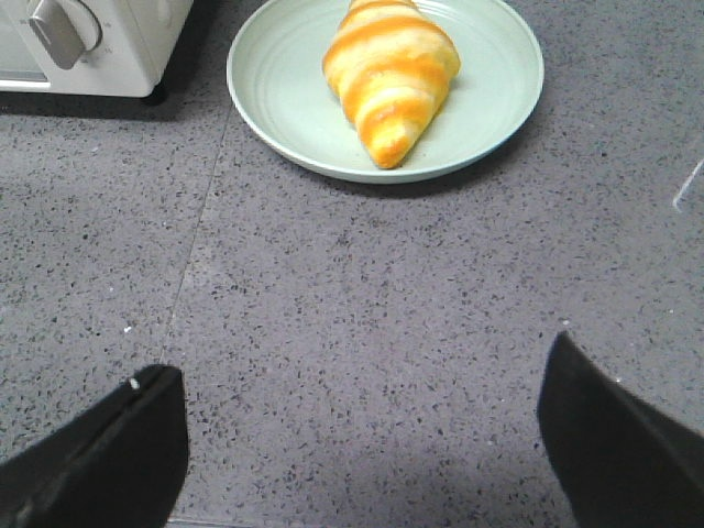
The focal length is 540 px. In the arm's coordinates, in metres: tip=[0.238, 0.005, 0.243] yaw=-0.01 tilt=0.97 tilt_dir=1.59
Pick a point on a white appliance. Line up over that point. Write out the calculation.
White appliance: pixel (62, 46)
Spot straight below the gripper: (377, 513)
Offset right in the picture ≈ -0.155 m
Offset up in the picture ≈ 0.211 m
Picture right, in the arm's axes = (cos(yaw), sin(yaw)) = (cos(-0.01), sin(-0.01)) = (1.000, -0.010)
Picture up, in the arm's axes = (-sin(yaw), cos(yaw)) = (0.010, 1.000)
Move = offset right × picture right + offset up × picture up = -0.155 × (1.000, -0.010) + 0.211 × (0.010, 1.000) = (-0.153, 0.213) m
Goal = tip + move = (0.238, 0.005) + (-0.153, 0.213) = (0.085, 0.218) m
Length of the move = √((-0.153)² + 0.213²) = 0.262 m
Lined up before the move (within 0.02 m)? 0.262 ≥ 0.02, so no
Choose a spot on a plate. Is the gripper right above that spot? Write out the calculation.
Plate: pixel (284, 99)
Spot straight below the gripper: (377, 513)
Offset right in the picture ≈ -0.052 m
Offset up in the picture ≈ 0.249 m
Picture right, in the arm's axes = (cos(yaw), sin(yaw)) = (cos(-0.01), sin(-0.01)) = (1.000, -0.010)
Picture up, in the arm's axes = (-sin(yaw), cos(yaw)) = (0.010, 1.000)
Move = offset right × picture right + offset up × picture up = -0.052 × (1.000, -0.010) + 0.249 × (0.010, 1.000) = (-0.050, 0.250) m
Goal = tip + move = (0.238, 0.005) + (-0.050, 0.250) = (0.188, 0.255) m
Length of the move = √((-0.050)² + 0.250²) = 0.255 m
Lined up (within 0.02 m)? 0.255 ≥ 0.02, so no
